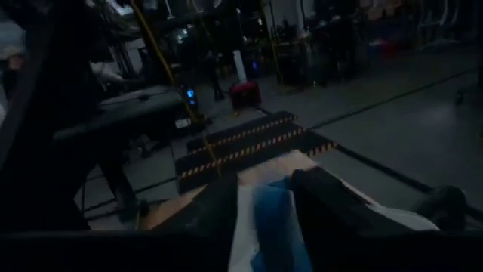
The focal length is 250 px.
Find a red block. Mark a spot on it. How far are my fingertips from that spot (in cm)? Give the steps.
Where the fingertips would meet: at (267, 178), depth ≈ 10.9 cm
Red block: at (245, 97), depth ≈ 391.1 cm
Forward = object depth − fingertip depth = 391.1 − 10.9 = 380.2 cm
Right of the fingertips ≈ 2.0 cm
Down from the fingertips ≈ -65.2 cm
Straight-line distance = √(forward² + right² + down²) = √(380.2² + 2.0² + (-65.2)²) = 385.8 cm
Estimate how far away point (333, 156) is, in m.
2.114
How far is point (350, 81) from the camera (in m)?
3.991
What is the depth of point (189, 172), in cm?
237.1
